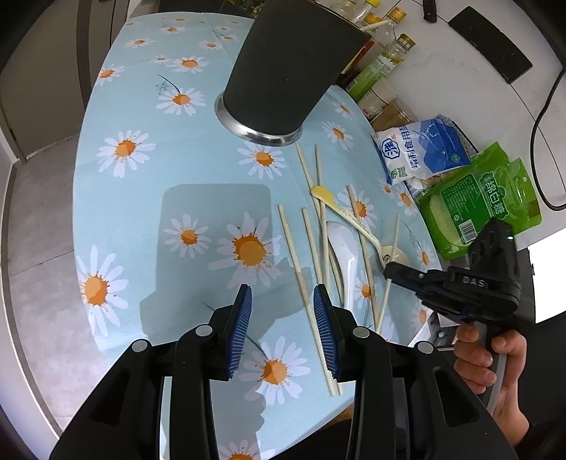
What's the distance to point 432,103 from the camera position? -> I'd estimate 0.298 m.
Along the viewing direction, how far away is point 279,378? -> Around 0.154 m.
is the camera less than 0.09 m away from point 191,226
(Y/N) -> N.
